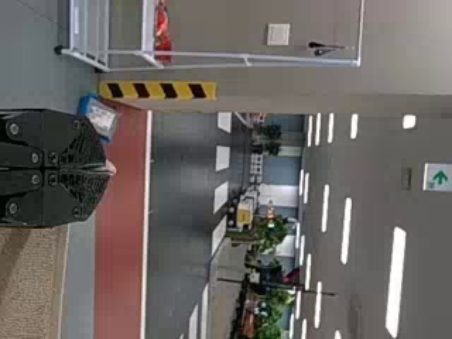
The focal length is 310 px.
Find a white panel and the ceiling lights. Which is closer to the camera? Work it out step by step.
White panel: at (448, 167), depth ~ 245.1 cm
Ceiling lights: at (397, 281), depth ~ 348.3 cm
Compare the depths: 245.1 < 348.3
Closer: white panel
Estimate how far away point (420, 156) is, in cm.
318.5
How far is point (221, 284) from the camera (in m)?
7.57
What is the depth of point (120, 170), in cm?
246.4
